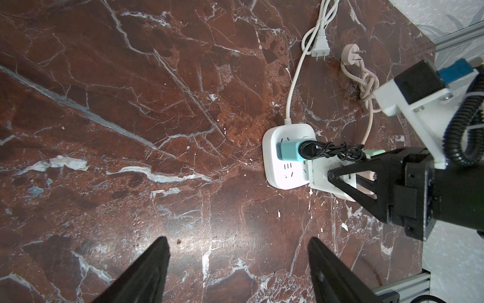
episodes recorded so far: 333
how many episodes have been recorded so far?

333 episodes have been recorded so far.

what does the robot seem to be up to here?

it seems to be handling a teal charger at a white power strip, either plugging it in or pulling it out.

State whether the white plug at (320, 174) appears left or right of the gripper.

right

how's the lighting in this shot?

fairly even, with soft reflections

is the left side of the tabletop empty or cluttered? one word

empty

Give the horizontal offset in the image from the fingertips to the teal charger at (289, 154). Use m.

right by 0.073

